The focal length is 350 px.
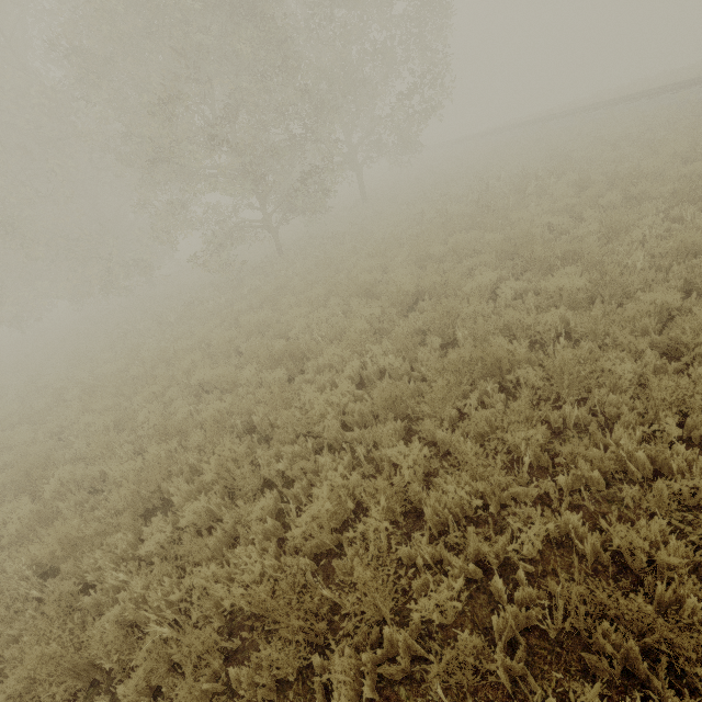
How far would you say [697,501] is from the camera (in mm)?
3125

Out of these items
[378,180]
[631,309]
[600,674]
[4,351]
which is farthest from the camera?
[378,180]

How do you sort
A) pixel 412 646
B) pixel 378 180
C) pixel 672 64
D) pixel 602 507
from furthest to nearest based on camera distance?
1. pixel 672 64
2. pixel 378 180
3. pixel 602 507
4. pixel 412 646

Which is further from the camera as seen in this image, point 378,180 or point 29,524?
point 378,180

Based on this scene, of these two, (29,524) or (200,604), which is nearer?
(200,604)

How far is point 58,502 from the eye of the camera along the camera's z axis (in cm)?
578

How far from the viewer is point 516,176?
47.7 feet

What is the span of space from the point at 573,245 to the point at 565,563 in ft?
22.0

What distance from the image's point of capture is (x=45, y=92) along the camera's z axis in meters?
13.3

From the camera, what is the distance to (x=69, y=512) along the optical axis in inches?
222

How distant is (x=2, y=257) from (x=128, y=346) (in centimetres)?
1000

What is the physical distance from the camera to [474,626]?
9.71 feet

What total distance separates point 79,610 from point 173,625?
1.97 meters

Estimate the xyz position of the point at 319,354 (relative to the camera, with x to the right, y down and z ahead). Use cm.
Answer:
(-68, 8, 768)

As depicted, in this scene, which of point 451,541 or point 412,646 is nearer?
point 412,646

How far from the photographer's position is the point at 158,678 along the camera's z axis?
3.26 meters

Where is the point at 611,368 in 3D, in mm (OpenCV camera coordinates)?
(3360, 219, 4527)

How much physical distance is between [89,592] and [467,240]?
10865 mm

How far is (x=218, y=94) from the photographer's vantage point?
1577cm

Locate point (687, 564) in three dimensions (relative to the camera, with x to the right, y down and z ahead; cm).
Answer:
(260, 165, 272)

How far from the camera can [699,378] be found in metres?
3.96
